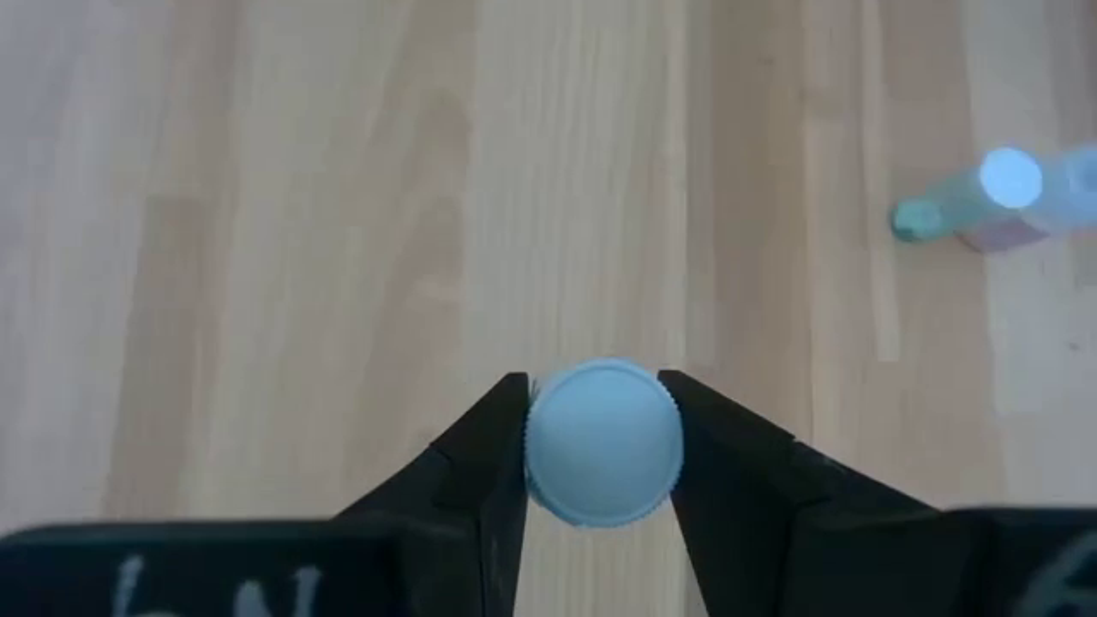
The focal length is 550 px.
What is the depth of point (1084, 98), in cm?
30.1
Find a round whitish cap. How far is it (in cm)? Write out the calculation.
Pixel: (604, 425)
Endpoints: (604, 359), (604, 525)
Size in the image = 525 - 359 = 166 px
Real size: about 2.6 cm
Depth = focal length * real size / size in the image = 550 * 2.6 / 166 = 8.6 cm
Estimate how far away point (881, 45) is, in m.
0.30
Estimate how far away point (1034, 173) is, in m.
0.23
